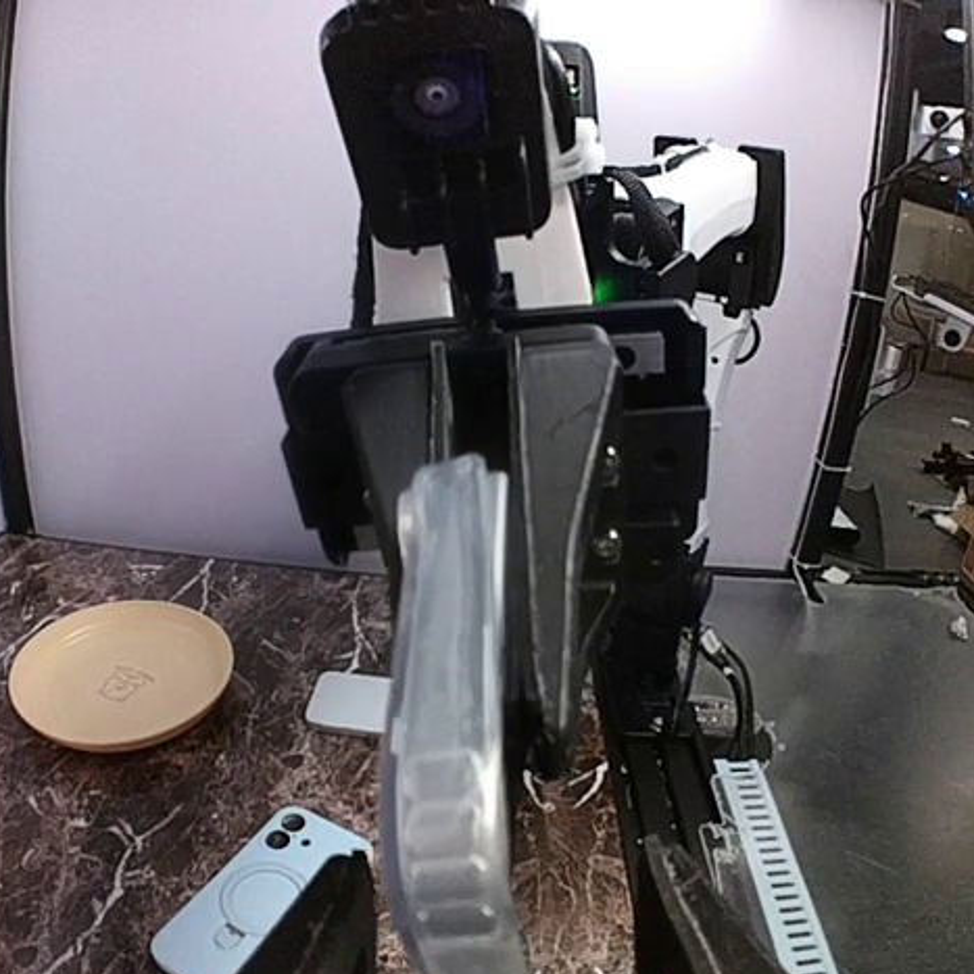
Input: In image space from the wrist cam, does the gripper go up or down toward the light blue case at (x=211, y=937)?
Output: down
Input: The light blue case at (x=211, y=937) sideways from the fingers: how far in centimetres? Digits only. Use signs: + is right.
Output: -16
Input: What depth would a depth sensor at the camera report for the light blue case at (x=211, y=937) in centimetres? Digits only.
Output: 34
